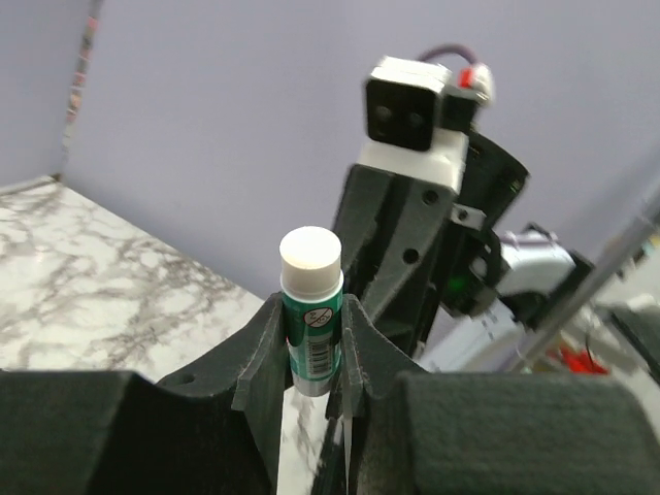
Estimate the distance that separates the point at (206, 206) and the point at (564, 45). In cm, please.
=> 70.4 cm
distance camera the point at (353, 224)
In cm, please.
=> 20.8 cm
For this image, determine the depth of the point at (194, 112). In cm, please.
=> 78.3 cm
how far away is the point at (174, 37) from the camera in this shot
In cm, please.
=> 74.0 cm
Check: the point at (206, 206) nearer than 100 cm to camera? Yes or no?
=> Yes
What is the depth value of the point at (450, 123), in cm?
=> 21.8 cm
